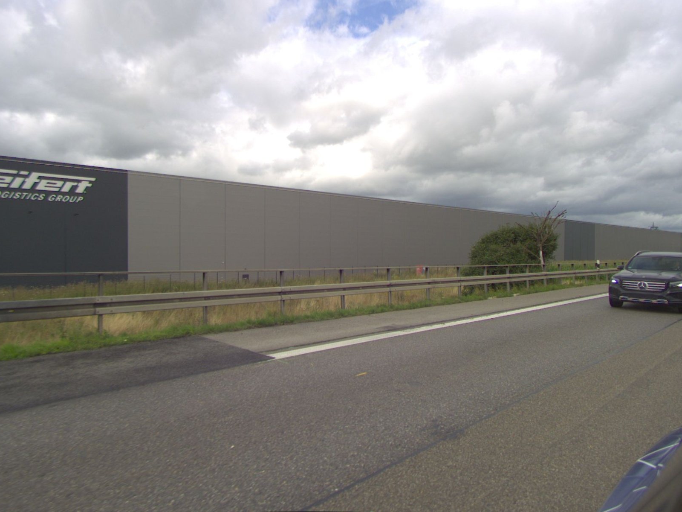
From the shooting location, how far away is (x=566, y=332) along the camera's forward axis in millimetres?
8586

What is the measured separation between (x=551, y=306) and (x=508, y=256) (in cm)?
1508

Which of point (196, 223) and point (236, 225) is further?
point (236, 225)

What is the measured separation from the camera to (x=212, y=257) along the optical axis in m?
64.1

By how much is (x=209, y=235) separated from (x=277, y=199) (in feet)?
46.1

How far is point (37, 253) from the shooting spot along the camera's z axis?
1922 inches

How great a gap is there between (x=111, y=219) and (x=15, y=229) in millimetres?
10696

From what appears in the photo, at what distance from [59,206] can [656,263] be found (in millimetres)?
57993

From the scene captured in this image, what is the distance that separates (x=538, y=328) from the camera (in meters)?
8.89

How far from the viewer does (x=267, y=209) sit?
2788 inches

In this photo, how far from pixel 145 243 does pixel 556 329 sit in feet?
190

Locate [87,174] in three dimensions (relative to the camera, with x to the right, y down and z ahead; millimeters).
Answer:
(-32726, -10107, 52234)

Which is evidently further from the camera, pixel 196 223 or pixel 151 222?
pixel 196 223

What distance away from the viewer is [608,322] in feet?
32.4

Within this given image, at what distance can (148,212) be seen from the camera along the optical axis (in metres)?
57.5

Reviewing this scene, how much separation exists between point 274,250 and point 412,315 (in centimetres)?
6288

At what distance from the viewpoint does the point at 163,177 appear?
58835 mm

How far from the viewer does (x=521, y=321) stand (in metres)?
9.73

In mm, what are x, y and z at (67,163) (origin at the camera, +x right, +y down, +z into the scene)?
(-34422, -11188, 50681)

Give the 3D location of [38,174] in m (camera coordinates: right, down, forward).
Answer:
(-36.58, -9.46, 48.60)

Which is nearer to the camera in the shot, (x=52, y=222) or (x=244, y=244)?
(x=52, y=222)

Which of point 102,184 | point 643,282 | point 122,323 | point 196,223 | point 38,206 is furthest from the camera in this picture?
point 196,223

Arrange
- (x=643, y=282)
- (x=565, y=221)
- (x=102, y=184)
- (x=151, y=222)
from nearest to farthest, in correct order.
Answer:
(x=643, y=282) → (x=565, y=221) → (x=102, y=184) → (x=151, y=222)
